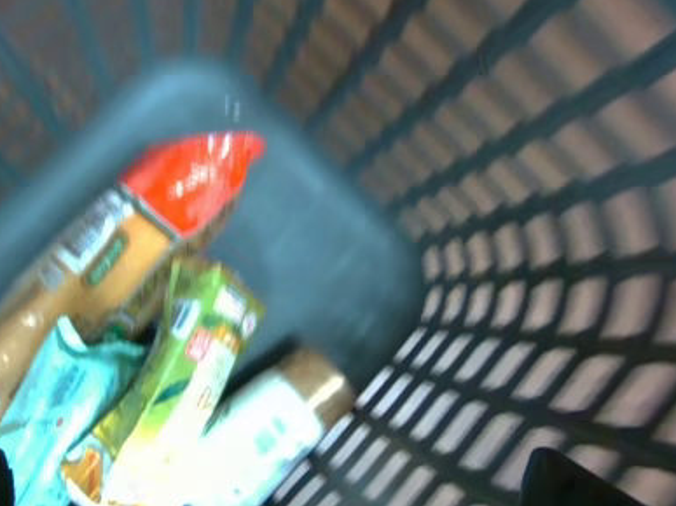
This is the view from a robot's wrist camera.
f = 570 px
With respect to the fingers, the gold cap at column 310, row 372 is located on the right.
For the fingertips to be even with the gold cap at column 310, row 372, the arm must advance 0.20 m.
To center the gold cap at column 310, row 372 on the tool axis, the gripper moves 0.03 m right and 0.12 m down.
